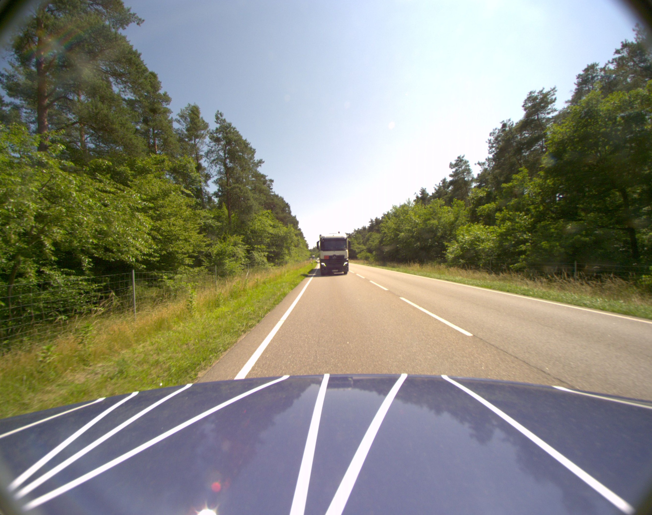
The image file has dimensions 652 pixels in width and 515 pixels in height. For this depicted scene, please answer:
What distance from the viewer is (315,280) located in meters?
17.0

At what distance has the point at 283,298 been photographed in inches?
369

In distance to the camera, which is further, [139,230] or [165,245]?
[165,245]

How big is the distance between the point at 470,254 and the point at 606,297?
1339 centimetres

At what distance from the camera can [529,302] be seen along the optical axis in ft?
24.9

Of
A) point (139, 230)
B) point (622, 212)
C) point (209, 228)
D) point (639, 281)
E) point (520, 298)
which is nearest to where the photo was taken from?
point (139, 230)

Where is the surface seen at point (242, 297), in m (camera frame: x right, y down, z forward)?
(-3.63, 1.61, 9.80)

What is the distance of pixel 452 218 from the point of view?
99.7 feet

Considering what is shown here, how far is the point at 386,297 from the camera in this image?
30.2 ft

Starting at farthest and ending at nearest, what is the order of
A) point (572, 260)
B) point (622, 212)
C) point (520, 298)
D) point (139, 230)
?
point (622, 212), point (572, 260), point (520, 298), point (139, 230)

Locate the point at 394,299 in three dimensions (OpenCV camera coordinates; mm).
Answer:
(2554, 1500, 8684)

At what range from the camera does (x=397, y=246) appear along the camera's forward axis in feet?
122

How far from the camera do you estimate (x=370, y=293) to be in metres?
10.2

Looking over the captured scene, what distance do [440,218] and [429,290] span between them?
79.6ft

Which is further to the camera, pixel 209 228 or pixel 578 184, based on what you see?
pixel 209 228

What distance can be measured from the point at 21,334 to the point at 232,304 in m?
5.70

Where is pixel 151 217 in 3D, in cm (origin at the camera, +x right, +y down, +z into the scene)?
(-869, -212, 1129)

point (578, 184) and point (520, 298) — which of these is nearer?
point (520, 298)

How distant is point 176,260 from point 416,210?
3428cm

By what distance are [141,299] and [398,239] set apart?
34348mm

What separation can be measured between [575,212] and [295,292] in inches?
698

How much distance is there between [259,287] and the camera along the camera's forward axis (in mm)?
12252

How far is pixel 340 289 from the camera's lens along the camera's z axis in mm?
11805
